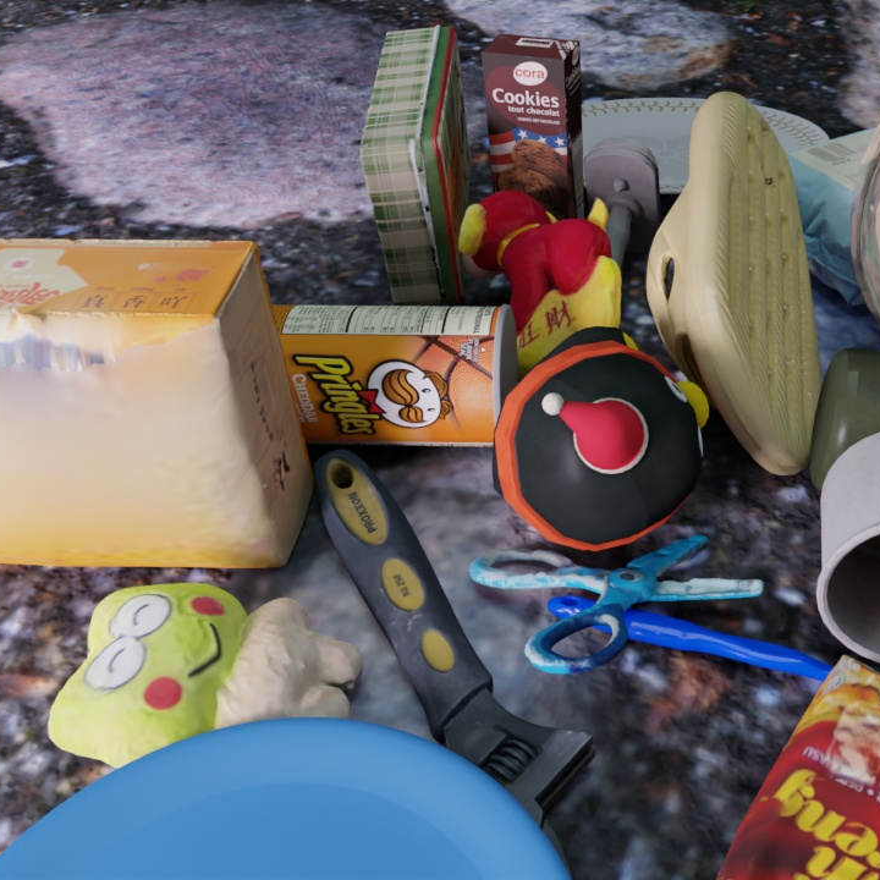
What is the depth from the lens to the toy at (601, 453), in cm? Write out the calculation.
Edge pixels: (599, 327), (599, 551)
Real span across the line of sight ≈ 10.1 cm
Span in the image = 551 - 327 = 224 px
Focal length ≈ 1120 px
Depth = focal length × real span / span in the image = 1120 × 10.1 / 224 = 50.5 cm
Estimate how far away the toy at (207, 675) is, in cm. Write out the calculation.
Edge pixels: (48, 728), (360, 659)
Real span across the line of sight ≈ 13.0 cm
Span in the image = √((360 - 48)² + (728 - 659)²) = 320 px
Depth = focal length × real span / span in the image = 1120 × 13.0 / 320 = 45.5 cm
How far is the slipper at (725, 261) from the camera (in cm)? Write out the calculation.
Edge pixels: (725, 92), (770, 473)
Real span across the line of sight ≈ 21.5 cm
Span in the image = √((770 - 725)² + (473 - 92)²) = 384 px
Depth = focal length × real span / span in the image = 1120 × 21.5 / 384 = 62.7 cm
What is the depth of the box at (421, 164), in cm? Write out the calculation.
Edge pixels: (414, 29), (414, 303)
Real span across the line of sight ≈ 18.1 cm
Span in the image = 303 - 29 = 274 px
Depth = focal length × real span / span in the image = 1120 × 18.1 / 274 = 74.0 cm
